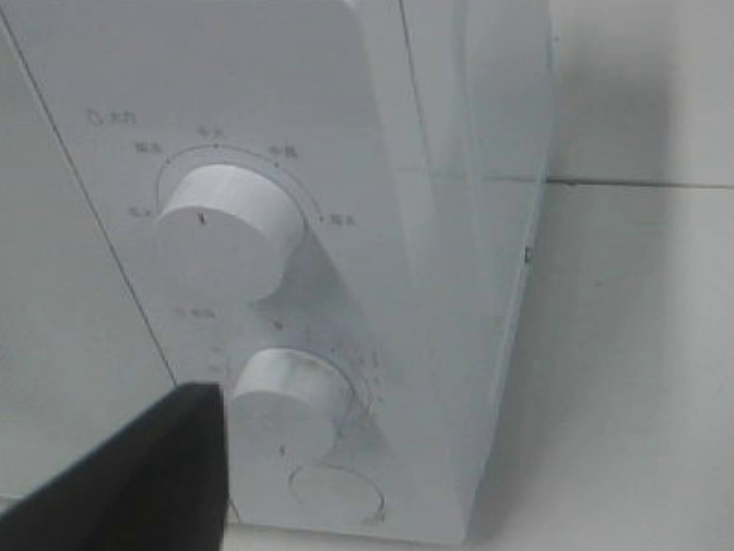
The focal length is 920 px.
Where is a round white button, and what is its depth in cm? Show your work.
Position in the image: (228, 224)
Edge pixels: (166, 204), (287, 260)
Span in pixels = √((287 − 166)² + (260 − 204)²) = 133 px
Real span ≈ 3.4 cm
Depth = focal length × real span / span in pixels = 920 × 3.4 / 133 = 23.5 cm
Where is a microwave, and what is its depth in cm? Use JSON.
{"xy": [224, 43], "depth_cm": 22.6}
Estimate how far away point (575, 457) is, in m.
0.401
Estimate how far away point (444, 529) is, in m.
0.349
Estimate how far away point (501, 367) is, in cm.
41.2
